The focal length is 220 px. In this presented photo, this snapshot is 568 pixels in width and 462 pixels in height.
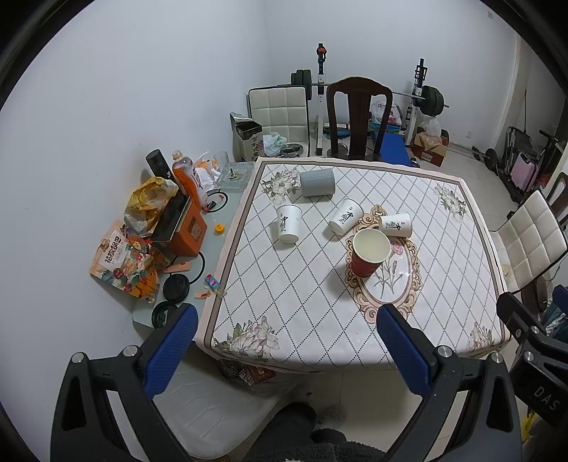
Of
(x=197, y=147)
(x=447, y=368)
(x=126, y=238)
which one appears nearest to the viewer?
(x=447, y=368)

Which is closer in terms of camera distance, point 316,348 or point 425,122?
point 316,348

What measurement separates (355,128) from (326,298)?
1.165 m

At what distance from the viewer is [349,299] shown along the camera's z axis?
498 millimetres

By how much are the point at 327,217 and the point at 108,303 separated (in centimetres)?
69.4

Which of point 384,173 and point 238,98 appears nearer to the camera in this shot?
point 384,173

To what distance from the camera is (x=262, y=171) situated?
2.628ft

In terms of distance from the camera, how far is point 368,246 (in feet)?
1.498

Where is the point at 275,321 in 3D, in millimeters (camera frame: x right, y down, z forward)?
(-25, 188, 486)

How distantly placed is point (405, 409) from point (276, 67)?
296.8cm

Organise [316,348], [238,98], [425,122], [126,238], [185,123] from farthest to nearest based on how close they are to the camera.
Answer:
1. [425,122]
2. [238,98]
3. [185,123]
4. [126,238]
5. [316,348]

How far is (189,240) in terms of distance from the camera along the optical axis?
1.877 feet

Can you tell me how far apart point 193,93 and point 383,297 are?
101.5cm

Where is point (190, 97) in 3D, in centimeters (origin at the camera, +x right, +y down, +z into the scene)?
(-39.6, -59.2, 69.8)

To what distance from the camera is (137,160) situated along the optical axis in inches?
20.53

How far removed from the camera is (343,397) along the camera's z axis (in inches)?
34.57

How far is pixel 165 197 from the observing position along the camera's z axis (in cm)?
57.2

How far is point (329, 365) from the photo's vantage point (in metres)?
0.427

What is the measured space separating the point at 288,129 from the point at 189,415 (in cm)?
165.1

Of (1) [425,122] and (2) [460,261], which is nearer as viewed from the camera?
(2) [460,261]

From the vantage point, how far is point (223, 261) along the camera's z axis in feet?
1.945

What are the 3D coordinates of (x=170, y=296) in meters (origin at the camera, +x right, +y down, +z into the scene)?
(-0.317, 0.153, 0.526)

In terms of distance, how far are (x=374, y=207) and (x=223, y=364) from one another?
743 mm
